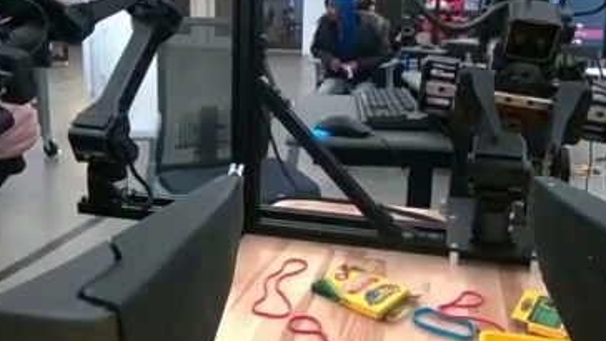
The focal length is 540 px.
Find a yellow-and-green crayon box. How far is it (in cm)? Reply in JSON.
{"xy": [362, 291], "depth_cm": 63.9}
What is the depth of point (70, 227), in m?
2.818
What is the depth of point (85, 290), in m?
0.061
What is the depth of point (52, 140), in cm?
405.7
